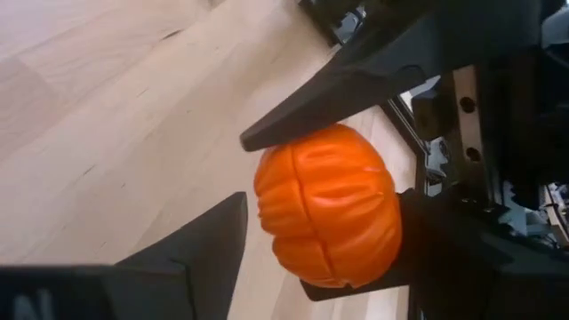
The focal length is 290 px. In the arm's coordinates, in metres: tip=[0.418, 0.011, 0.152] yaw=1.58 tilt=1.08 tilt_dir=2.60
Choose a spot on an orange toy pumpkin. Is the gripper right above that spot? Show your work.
Orange toy pumpkin: at (328, 206)
Where the gripper would land: (140, 259)
Offset right in the picture ≈ -0.018 m (as if seen from straight overhead; perspective puts the point's pixel right of the landing spot)
Offset up in the picture ≈ -0.009 m (as if seen from straight overhead; perspective puts the point's pixel above the landing spot)
Picture right, in the arm's axes = (cos(yaw), sin(yaw)) = (cos(1.58), sin(1.58)) = (-0.009, 1.000)
Picture up, in the arm's axes = (-sin(yaw), cos(yaw)) = (-1.000, -0.009)
Move = offset right · picture right + offset up · picture up = -0.018 · (-0.009, 1.000) + (-0.009) · (-1.000, -0.009) = (0.009, -0.018) m
Target = tip + move = (0.418, 0.011) + (0.009, -0.018) = (0.427, -0.007) m
Distance to move = √(0.009² + (-0.018)²) = 0.02012 m
Lined up (within 0.02 m)? 0.02012 ≥ 0.02, so no
